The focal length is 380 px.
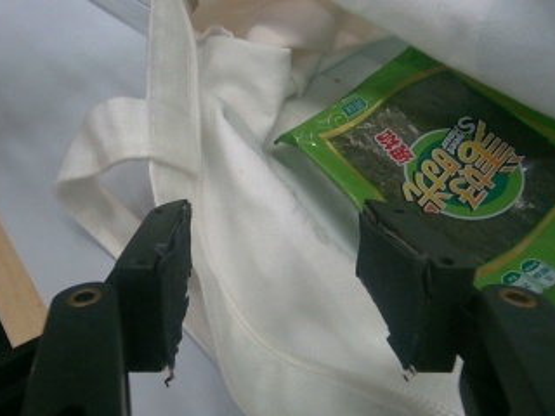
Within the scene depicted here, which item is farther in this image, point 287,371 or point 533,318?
point 287,371

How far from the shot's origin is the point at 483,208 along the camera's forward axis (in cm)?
17.2

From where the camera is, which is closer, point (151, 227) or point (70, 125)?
point (151, 227)

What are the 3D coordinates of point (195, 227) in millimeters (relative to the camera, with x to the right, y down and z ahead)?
(-36, 9, 163)

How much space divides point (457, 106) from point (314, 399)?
0.157 metres

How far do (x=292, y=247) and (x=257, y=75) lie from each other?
10.1 cm

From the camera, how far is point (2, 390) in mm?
57

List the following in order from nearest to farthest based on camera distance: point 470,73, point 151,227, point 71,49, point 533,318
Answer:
point 533,318, point 151,227, point 470,73, point 71,49

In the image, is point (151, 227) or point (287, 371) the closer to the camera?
point (151, 227)

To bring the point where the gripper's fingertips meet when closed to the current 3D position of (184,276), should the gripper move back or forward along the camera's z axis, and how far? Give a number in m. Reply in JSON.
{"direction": "back", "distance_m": 0.022}

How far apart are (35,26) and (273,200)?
31.9 centimetres

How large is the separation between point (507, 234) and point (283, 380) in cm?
10.9

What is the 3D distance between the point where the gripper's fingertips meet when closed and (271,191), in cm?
4.9

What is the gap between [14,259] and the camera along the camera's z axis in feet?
0.694

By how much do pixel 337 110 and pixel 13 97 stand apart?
25.7cm

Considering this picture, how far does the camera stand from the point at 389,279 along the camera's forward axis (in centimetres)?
8.7

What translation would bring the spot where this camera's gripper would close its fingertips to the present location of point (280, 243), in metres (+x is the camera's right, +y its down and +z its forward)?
(0.002, 0.008, 0.041)

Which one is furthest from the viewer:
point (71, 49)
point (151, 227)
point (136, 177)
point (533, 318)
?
point (71, 49)

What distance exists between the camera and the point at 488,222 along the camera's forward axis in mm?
169

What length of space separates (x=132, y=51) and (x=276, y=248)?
0.748 ft

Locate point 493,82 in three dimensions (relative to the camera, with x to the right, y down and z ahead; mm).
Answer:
(101, -59, 186)

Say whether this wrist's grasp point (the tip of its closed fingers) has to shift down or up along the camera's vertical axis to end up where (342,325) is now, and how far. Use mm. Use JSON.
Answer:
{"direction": "down", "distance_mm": 37}

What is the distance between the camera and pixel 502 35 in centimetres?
17.2

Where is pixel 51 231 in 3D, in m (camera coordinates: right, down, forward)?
(-0.138, 0.014, 0.217)

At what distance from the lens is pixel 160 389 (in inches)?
6.68

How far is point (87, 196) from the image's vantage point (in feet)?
0.602

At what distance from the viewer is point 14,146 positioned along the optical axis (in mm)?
255
